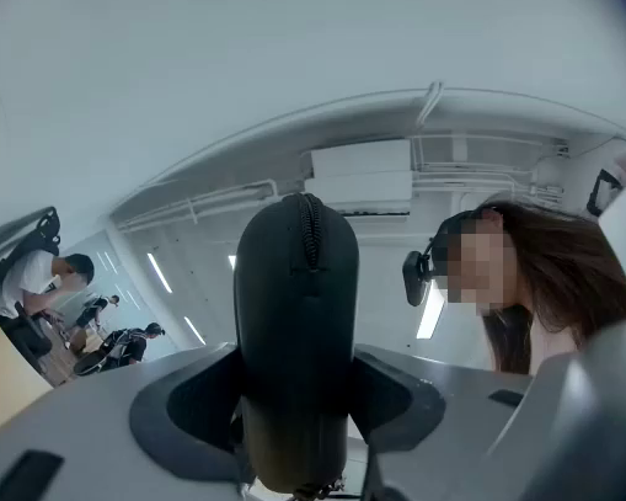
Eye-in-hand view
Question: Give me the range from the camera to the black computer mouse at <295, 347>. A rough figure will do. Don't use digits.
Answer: Ten centimetres

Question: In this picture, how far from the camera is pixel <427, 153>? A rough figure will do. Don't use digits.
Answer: One hundred fifty-seven centimetres

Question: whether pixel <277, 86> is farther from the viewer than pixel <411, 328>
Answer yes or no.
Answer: No

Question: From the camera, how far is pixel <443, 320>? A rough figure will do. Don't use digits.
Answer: Two hundred fifty-three centimetres

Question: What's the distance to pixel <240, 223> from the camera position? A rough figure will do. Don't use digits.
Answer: Two hundred eighty-seven centimetres

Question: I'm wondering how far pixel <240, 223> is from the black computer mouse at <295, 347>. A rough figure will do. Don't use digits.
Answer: Three hundred five centimetres

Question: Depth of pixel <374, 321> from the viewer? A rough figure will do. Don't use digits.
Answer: Two hundred ninety-seven centimetres

